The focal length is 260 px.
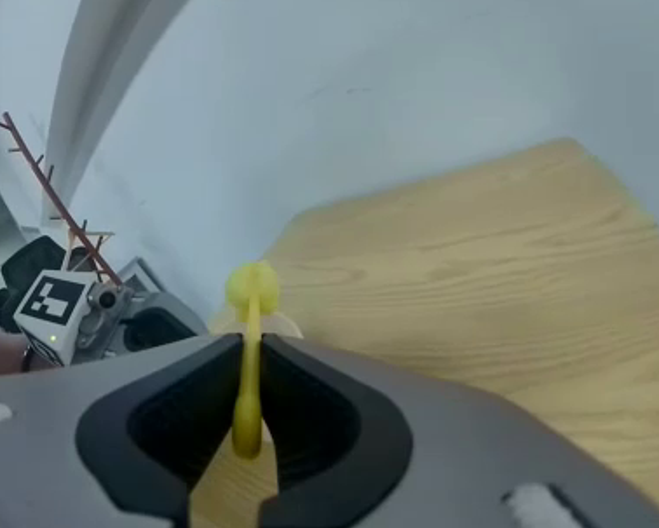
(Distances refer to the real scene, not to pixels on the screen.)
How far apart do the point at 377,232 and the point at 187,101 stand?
0.569m

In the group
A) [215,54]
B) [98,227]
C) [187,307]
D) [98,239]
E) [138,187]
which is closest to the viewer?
[187,307]

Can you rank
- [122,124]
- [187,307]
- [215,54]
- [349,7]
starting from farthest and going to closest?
1. [122,124]
2. [215,54]
3. [349,7]
4. [187,307]

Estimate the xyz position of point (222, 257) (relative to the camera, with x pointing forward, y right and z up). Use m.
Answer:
(0.957, -0.406, 0.017)

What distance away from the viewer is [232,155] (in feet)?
2.005

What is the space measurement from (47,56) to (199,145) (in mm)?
618

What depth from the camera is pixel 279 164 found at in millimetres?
593

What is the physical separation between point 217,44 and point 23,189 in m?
2.739

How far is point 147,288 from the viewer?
1.341 metres

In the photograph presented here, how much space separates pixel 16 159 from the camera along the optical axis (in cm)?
95.3

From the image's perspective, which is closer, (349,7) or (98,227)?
(349,7)

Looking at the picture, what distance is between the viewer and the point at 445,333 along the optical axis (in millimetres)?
259

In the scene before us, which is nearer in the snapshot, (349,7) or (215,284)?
(349,7)

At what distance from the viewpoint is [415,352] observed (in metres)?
0.260

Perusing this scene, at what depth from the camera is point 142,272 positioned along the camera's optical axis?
1290mm

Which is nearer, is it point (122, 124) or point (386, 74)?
point (386, 74)

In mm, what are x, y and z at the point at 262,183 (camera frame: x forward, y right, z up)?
(651, -171, 209)

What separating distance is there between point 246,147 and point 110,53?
558 millimetres

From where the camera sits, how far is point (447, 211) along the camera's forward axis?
403 millimetres

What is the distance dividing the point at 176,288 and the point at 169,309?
135.0 centimetres

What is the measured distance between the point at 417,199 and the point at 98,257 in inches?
49.44

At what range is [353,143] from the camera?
0.511m

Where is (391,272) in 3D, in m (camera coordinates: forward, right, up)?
(0.360, 0.081, -0.012)
